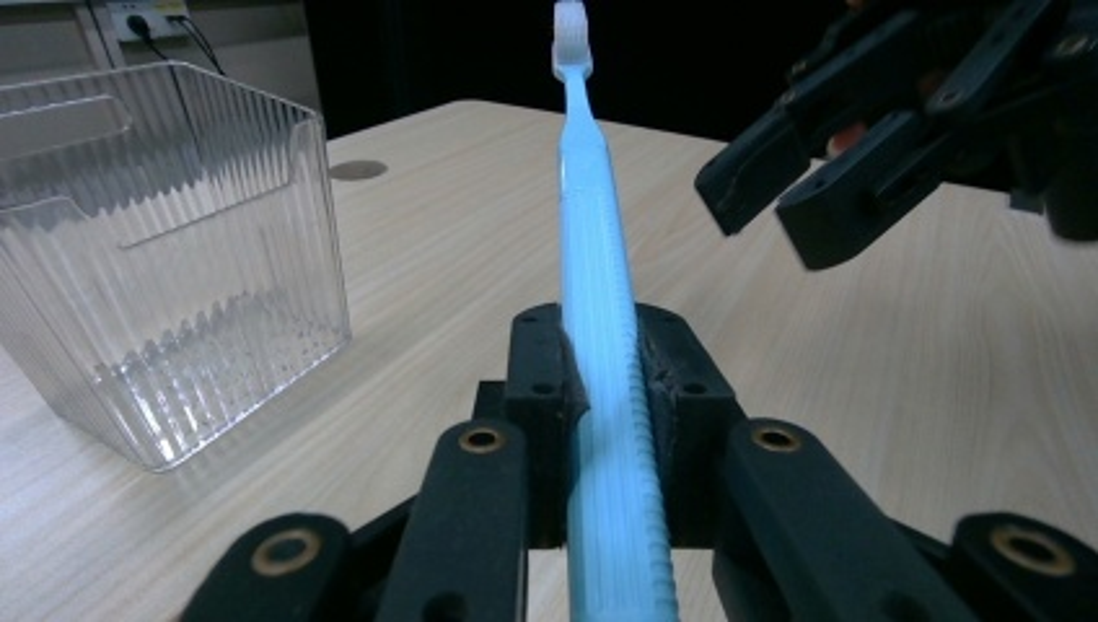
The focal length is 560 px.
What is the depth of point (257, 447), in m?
0.214
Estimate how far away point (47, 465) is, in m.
0.205
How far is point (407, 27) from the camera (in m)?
1.274
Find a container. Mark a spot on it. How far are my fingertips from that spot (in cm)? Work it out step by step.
Where the fingertips would meet: pixel (597, 348), depth ≈ 11.4 cm
Container: pixel (167, 260), depth ≈ 17.8 cm
Forward = object depth - fingertip depth = 17.8 - 11.4 = 6.4 cm
Right of the fingertips ≈ -13.1 cm
Down from the fingertips ≈ -2.4 cm
Total distance = sqrt(forward^2 + right^2 + down^2) = sqrt(6.4^2 + (-13.1)^2 + (-2.4)^2) = 14.8 cm
